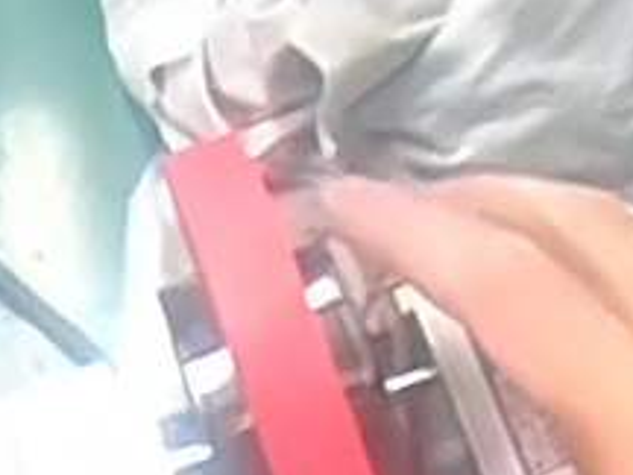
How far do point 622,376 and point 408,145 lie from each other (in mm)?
222

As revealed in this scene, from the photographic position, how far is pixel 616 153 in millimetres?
511

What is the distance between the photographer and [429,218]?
31.5cm

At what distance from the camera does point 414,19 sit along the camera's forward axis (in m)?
0.51

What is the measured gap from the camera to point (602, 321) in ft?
0.99

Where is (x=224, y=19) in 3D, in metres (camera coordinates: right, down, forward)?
(-0.024, -0.056, 0.500)

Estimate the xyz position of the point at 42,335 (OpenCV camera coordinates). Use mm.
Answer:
(-76, 27, 542)

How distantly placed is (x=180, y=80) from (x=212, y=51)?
1.1cm

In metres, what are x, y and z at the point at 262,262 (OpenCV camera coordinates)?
(-0.010, 0.004, 0.349)

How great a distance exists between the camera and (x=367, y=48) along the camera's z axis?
1.582 ft

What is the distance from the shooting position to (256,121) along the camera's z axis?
510 mm

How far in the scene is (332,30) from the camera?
475 mm

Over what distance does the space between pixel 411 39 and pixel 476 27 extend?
0.060ft

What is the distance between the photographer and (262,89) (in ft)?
1.66

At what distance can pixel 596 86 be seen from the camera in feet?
1.65
